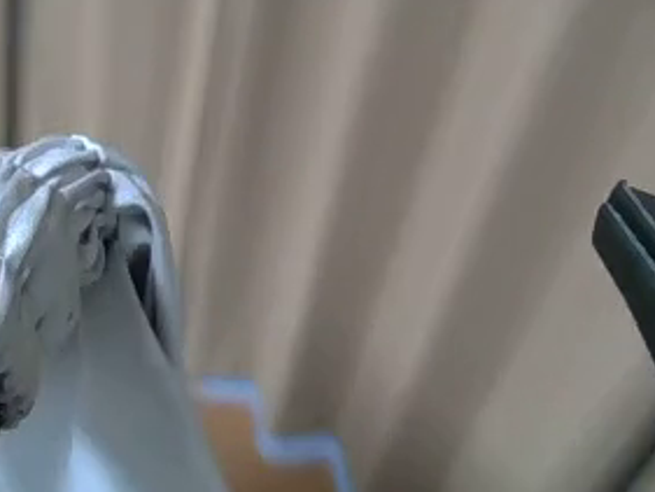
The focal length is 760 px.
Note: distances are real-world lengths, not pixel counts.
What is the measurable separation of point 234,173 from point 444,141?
31.5 cm

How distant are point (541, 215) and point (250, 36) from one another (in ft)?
1.275

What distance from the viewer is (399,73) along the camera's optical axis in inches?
32.67

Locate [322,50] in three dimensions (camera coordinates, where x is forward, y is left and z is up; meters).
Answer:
(0.835, 0.006, 0.215)

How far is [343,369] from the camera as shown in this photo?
1.101 m

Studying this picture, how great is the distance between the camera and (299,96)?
89.8 cm

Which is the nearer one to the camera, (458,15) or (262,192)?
(458,15)

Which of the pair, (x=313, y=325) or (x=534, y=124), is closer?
(x=534, y=124)

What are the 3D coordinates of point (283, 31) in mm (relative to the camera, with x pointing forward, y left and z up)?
(885, 52, 250)

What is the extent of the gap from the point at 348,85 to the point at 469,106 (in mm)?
137

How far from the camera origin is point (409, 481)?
1.107m

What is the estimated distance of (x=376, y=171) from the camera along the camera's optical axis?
90.7 centimetres

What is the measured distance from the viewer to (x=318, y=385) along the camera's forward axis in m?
1.136

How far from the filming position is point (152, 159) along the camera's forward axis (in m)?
1.080

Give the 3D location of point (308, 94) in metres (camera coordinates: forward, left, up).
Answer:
(0.883, 0.022, 0.176)

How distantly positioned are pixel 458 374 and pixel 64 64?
0.688m

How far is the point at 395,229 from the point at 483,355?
18.9 cm

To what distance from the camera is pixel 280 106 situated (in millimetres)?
936

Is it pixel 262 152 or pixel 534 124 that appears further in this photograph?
pixel 262 152

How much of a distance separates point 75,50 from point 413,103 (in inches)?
19.71

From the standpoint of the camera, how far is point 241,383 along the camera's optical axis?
1.229 m
